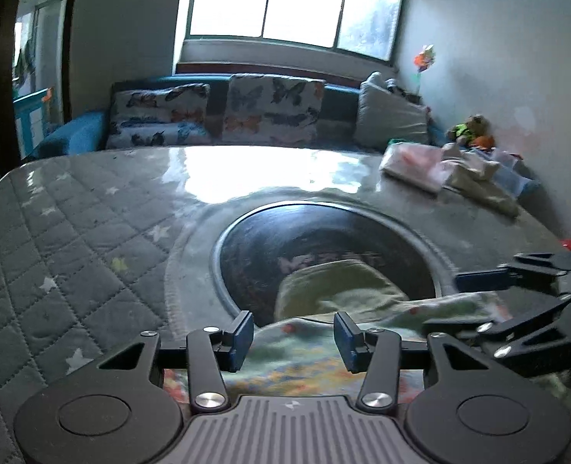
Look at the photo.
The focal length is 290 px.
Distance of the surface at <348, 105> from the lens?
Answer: The depth is 184.8 centimeters.
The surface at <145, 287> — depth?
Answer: Its depth is about 21.9 centimeters.
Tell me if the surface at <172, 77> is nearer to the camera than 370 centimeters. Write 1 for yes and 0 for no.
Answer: 1
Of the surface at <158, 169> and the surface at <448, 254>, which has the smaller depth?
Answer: The surface at <448, 254>, by the look of it.
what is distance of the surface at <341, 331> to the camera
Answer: That's 12.6 centimeters.
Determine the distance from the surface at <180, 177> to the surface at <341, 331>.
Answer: Roughly 35.0 centimeters.
